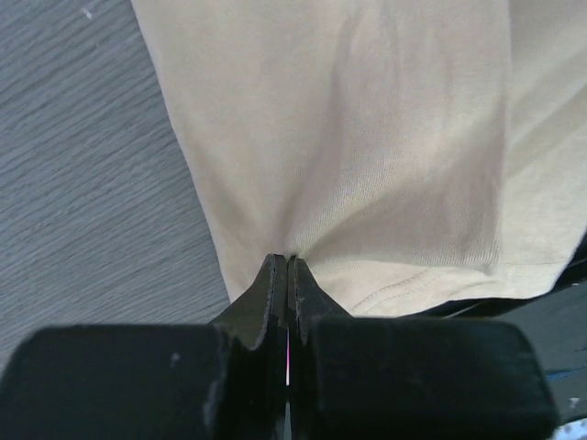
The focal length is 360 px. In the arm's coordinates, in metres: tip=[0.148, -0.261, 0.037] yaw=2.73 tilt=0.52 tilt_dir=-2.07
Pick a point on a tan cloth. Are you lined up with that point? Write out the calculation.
Tan cloth: pixel (341, 126)
Where the gripper would land: (284, 241)
Offset right in the picture: about 0.023 m
Offset up in the picture: about 0.054 m
Picture right, in the arm's axes = (cos(yaw), sin(yaw)) = (cos(2.73), sin(2.73)) = (-0.916, 0.400)
Picture up, in the arm's axes = (-sin(yaw), cos(yaw)) = (-0.400, -0.916)
Move = offset right * picture right + offset up * picture up = 0.023 * (-0.916, 0.400) + 0.054 * (-0.400, -0.916) = (-0.043, -0.040) m
Target = tip + move = (0.148, -0.261) + (-0.043, -0.040) = (0.105, -0.301) m
Length of the move = sqrt((-0.043)^2 + (-0.040)^2) = 0.059 m
Lined up (within 0.02 m)? 0.059 >= 0.02, so no
